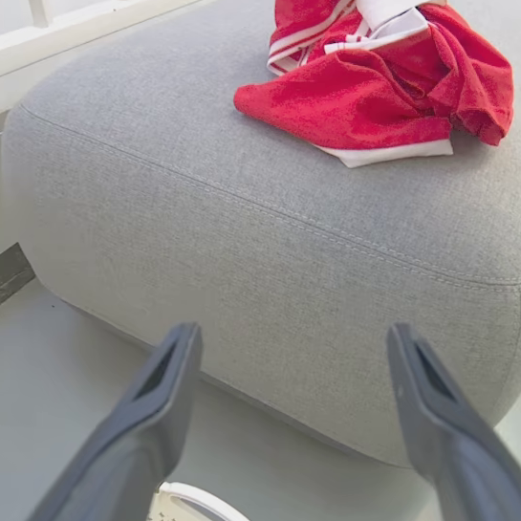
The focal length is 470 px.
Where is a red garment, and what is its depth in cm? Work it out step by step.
Pixel: (375, 90)
Edge pixels: (280, 75), (510, 75)
Apparent size = 510 − 280 = 230 px
Actual size ≈ 17.5 cm
Distance from the camera = focal length × actual size ÷ apparent size = 470 × 17.5 ÷ 230 = 35.8 cm
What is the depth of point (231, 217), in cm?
36.5
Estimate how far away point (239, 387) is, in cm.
48.0
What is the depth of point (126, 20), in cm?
83.5
